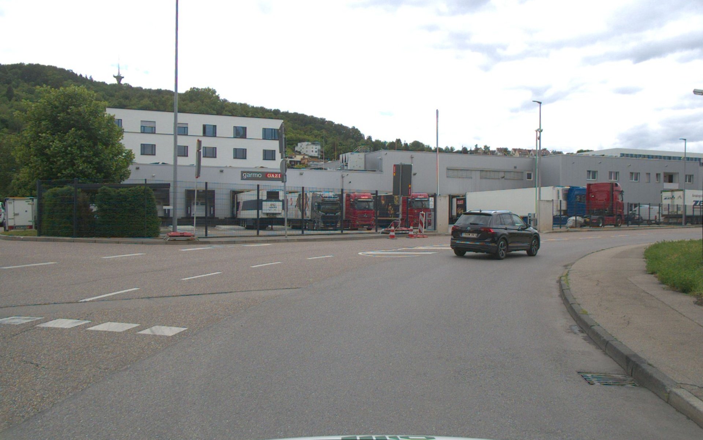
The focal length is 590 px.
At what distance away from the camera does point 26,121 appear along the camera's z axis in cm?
3752

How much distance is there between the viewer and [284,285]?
1189 centimetres

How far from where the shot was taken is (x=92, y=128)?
120 ft

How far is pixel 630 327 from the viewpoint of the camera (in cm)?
793

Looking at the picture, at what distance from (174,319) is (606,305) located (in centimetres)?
680

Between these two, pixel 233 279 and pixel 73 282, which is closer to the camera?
pixel 73 282

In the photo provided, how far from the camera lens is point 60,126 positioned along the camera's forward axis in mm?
37675

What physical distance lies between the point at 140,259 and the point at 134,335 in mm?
9535

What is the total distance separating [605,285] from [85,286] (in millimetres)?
10282

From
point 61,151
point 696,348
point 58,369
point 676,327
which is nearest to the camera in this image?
point 58,369

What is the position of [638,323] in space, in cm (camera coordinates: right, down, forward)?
(386, 140, 811)

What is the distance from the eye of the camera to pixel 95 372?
5.48 m

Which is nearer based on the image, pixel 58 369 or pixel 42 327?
pixel 58 369

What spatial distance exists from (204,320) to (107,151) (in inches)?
1263

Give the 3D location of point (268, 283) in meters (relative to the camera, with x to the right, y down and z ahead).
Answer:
(-1.79, 1.30, 12.02)

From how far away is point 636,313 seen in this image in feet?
29.2

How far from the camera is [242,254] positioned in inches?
707

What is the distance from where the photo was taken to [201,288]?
435 inches

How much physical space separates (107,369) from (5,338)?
205cm

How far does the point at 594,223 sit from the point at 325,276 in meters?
42.9

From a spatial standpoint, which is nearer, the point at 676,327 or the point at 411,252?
the point at 676,327

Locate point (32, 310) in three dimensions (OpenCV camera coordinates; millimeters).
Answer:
(-4704, 1291, 8560)

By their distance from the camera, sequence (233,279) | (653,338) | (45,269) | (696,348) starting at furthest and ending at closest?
(45,269)
(233,279)
(653,338)
(696,348)
